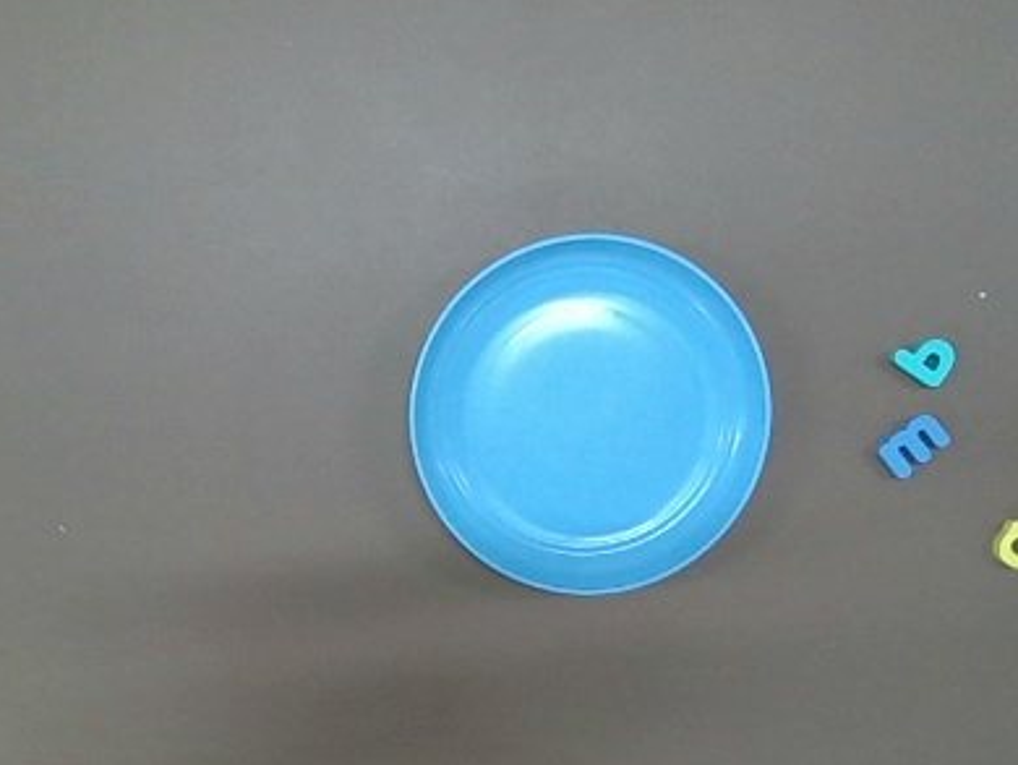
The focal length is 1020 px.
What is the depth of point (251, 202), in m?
0.560
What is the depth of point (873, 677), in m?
0.594
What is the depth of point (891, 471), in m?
0.578
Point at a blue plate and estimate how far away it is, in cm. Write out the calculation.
Position in the image: (591, 382)
Endpoints: (411, 415), (768, 415)
Size in the image = 768 - 411 = 357 px
True size ≈ 19.5 cm
Depth = focal length * true size / size in the image = 1020 * 19.5 / 357 = 55.7 cm
